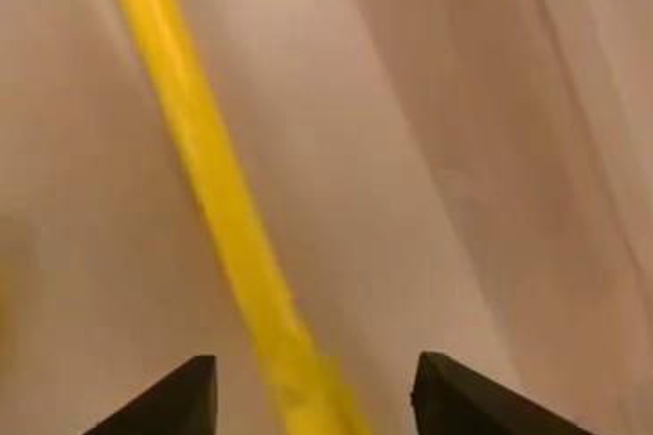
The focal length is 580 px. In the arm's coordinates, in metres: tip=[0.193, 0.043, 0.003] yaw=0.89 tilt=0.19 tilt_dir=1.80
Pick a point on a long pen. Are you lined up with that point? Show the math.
Long pen: pixel (243, 277)
Where the gripper would land: (313, 361)
Gap right in the image ≈ -0.014 m
Gap up in the image ≈ 0.017 m
Image right, in the arm's axes = (cos(yaw), sin(yaw)) = (cos(0.89), sin(0.89)) = (0.629, 0.777)
Image up, in the arm's axes = (-sin(yaw), cos(yaw)) = (-0.777, 0.629)
Move = gap right * image right + gap up * image up = -0.014 * (0.629, 0.777) + 0.017 * (-0.777, 0.629) = (-0.022, 0.000) m
New position = tip + move = (0.193, 0.043) + (-0.022, 0.000) = (0.171, 0.043) m
Length of the move = sqrt((-0.022)^2 + 0.000^2) = 0.022 m
Lined up (within 0.02 m)? 0.022 >= 0.02, so no
